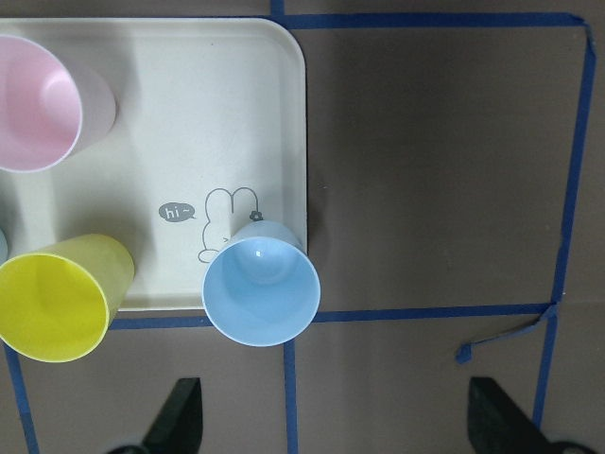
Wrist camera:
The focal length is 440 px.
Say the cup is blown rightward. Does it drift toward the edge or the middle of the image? The middle
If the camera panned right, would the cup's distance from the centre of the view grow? Yes
